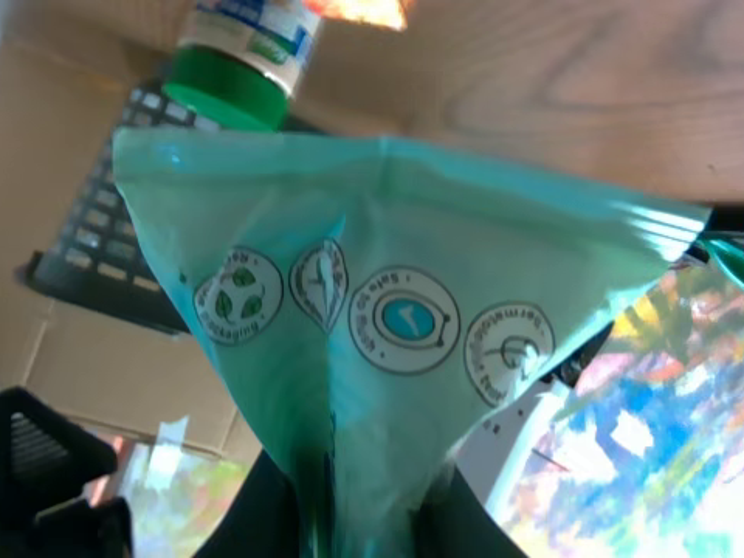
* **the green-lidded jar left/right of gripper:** Left
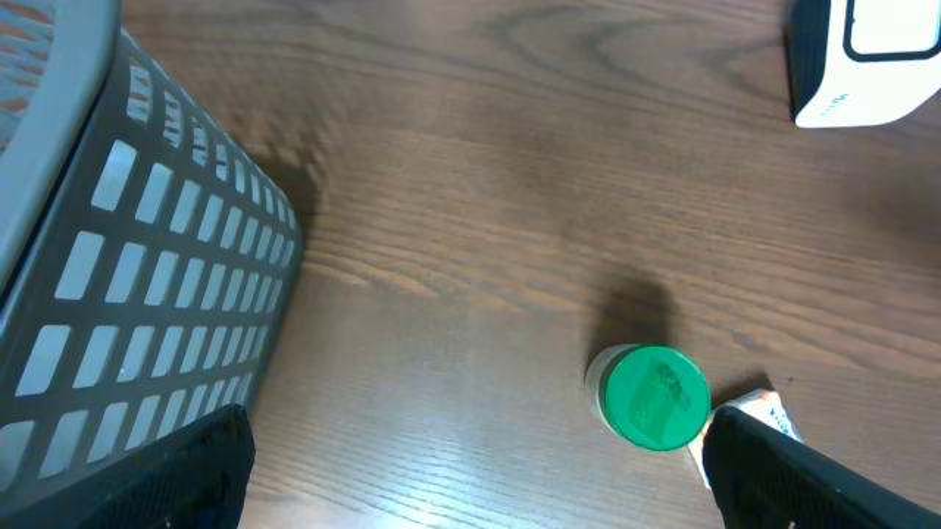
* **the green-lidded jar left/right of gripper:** Right
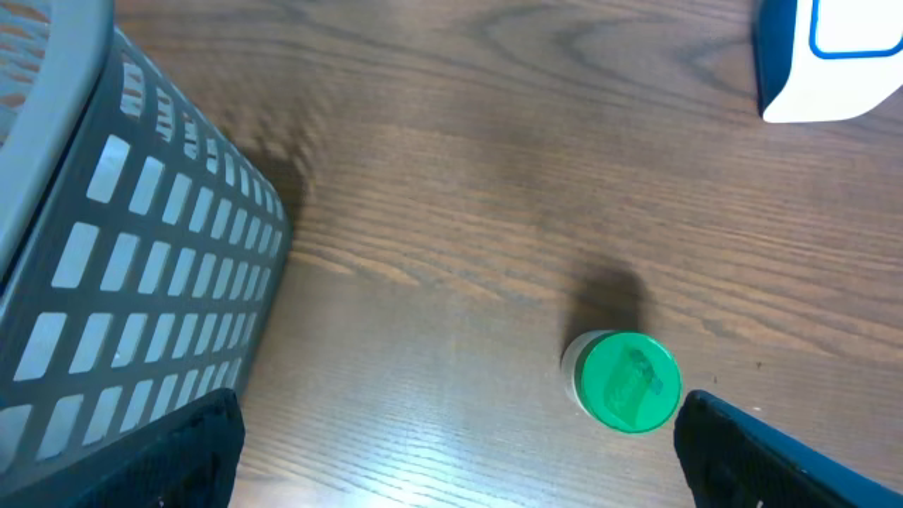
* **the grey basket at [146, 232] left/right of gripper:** Left
